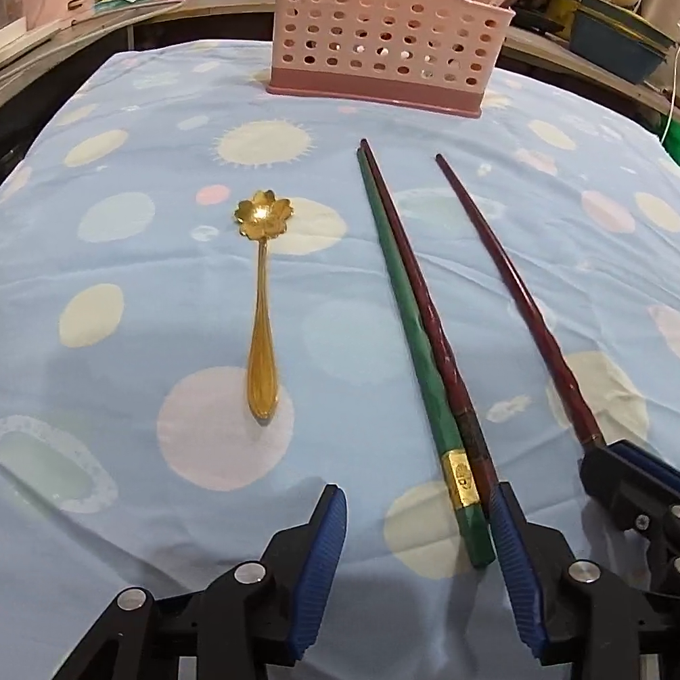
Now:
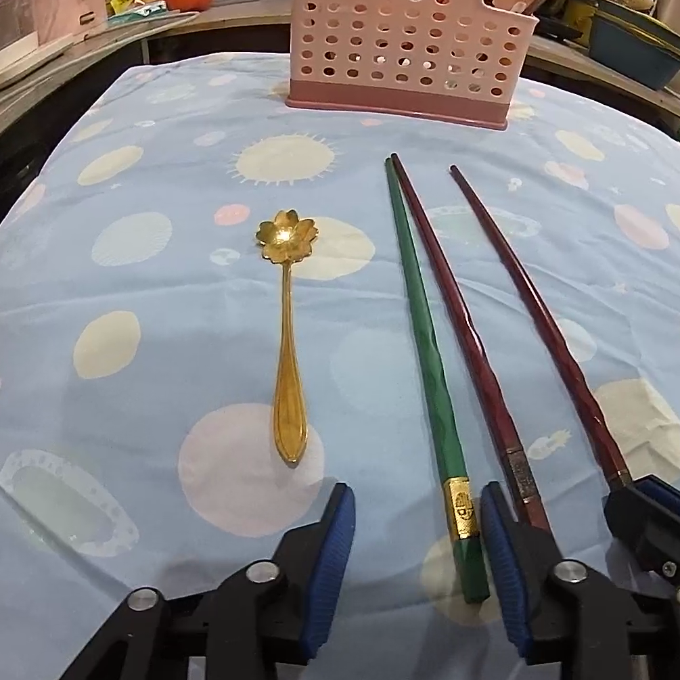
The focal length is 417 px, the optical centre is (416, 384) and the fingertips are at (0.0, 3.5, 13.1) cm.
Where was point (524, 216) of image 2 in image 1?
[492, 200]
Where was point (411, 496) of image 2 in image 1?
[379, 453]
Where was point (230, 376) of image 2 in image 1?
[207, 344]
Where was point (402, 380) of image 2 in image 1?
[370, 347]
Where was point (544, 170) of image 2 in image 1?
[514, 156]
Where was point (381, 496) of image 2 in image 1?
[350, 453]
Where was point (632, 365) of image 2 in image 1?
[592, 339]
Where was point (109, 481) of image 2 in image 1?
[91, 442]
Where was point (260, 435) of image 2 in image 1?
[234, 396]
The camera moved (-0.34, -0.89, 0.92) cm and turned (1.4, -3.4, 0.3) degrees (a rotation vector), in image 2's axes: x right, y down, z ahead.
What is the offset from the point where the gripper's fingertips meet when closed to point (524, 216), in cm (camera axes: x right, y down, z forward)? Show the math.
In image 1: (492, 200)
Lens distortion: too large to triangulate
Depth by eye ≈ 22.3 cm
Right of the camera ≈ 6.3 cm
Down from the camera ≈ -9.7 cm
From the fingertips = (right, down, depth) - fingertips = (6.3, -9.7, 22.3) - (0.0, 3.5, 13.1) = (6.3, -13.2, 9.2) cm
Is that point where the fingertips would close? no
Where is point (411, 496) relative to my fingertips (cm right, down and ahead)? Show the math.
In image 1: (379, 453)
Lens distortion: small
Without the rotation = (379, 453) rotated by (-1.4, 3.4, -0.3) degrees = (404, 463)
Shift in y = 463 - 496 = -33 px
Pixels from centre = 463 - 384 = 79 px
Depth = (focal length · move down - pixels from centre · move ahead) / shift = (417 · (-0.89) - 79 · 0.92) / (-33) = (-371.13 - 72.68) / (-33) = -443.81 / (-33) = 13.4 cm
Right of the camera = (x - centre x) · depth / focal length = (411 - 416) · 13.4 / 417 = -0.2 cm
Down from the camera = (y - centre y) · depth / focal length = (496 - 384) · 13.4 / 417 = 3.6 cm
From the fingertips = (right, down, depth) - fingertips = (-0.2, 3.6, 13.4) - (0.0, 3.5, 13.1) = (-0.2, 0.1, 0.3) cm
Is that point where the fingertips would close? yes
